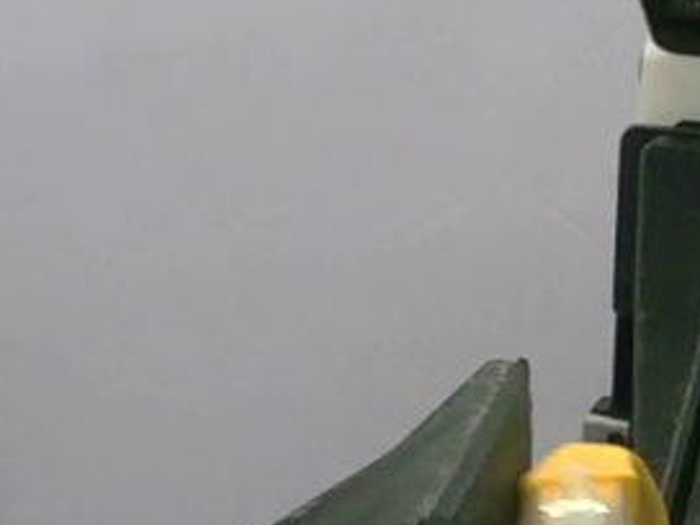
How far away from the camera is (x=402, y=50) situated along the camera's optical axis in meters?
0.792

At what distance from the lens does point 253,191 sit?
33.76 inches

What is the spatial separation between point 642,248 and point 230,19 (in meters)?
0.621

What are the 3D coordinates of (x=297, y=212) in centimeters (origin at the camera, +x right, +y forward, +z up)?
(-3.4, 84.9, 3.7)

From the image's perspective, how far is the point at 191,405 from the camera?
918mm

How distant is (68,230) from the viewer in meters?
0.920

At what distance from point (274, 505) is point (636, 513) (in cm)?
81.1

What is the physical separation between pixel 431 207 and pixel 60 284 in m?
0.304

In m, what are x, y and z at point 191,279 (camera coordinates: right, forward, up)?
(-0.112, 0.892, -0.013)

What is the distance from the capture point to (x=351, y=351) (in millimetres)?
858

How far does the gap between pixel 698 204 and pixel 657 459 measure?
6.0 centimetres

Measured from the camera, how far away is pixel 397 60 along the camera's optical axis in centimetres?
79.5

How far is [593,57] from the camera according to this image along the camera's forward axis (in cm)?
74.4

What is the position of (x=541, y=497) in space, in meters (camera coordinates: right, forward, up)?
(0.020, 0.118, -0.025)

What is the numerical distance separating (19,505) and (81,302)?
0.623ft

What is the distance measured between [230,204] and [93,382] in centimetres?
19.1

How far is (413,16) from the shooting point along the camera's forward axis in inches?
30.85

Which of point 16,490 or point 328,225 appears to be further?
point 16,490

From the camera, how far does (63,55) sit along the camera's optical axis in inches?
34.87
